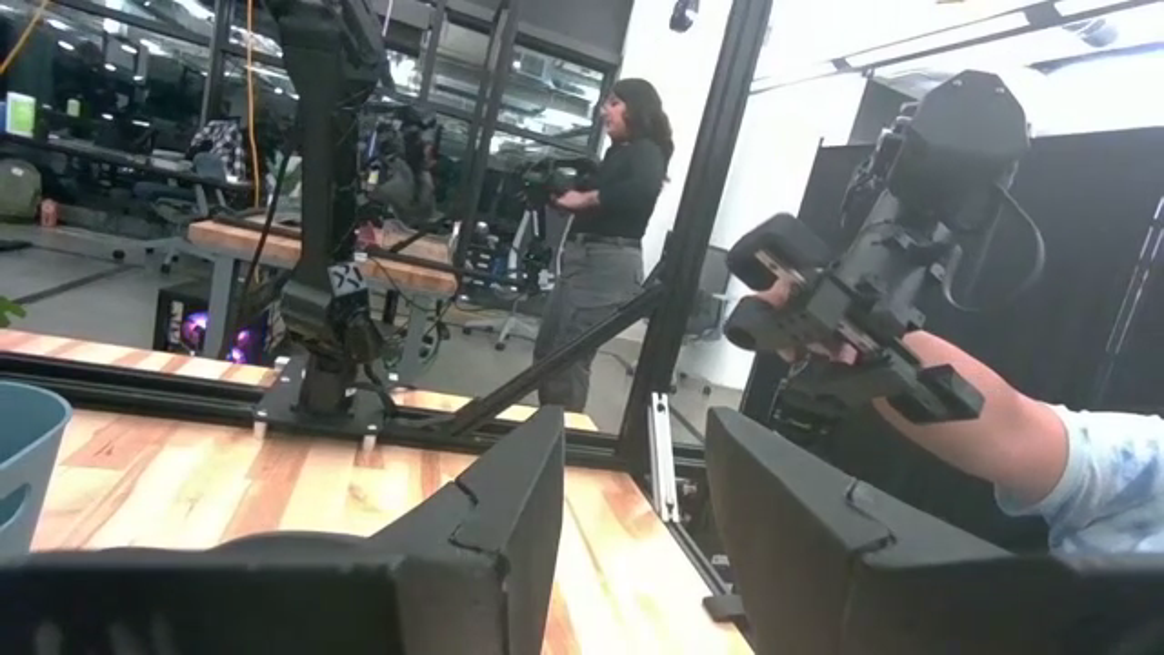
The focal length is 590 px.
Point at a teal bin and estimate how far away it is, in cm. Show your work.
Pixel: (33, 410)
Opposite edges: (36, 388), (36, 528)
Size in pixels = 528 - 388 = 140 px
Physical size ≈ 7.6 cm
Distance from the camera = focal length · physical size / size in pixels = 590 · 7.6 / 140 = 32.0 cm
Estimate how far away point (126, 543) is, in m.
0.403
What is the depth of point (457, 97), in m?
4.303
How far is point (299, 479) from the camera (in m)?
0.535
